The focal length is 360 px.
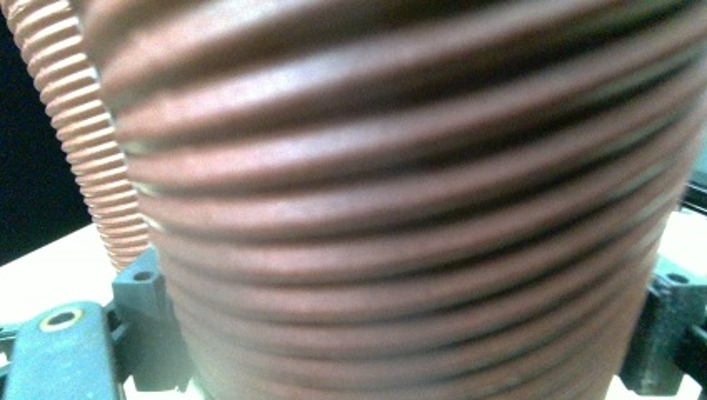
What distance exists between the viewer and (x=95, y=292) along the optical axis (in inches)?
13.43

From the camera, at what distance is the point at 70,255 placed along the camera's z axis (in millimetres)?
393

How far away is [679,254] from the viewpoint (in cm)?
30.4
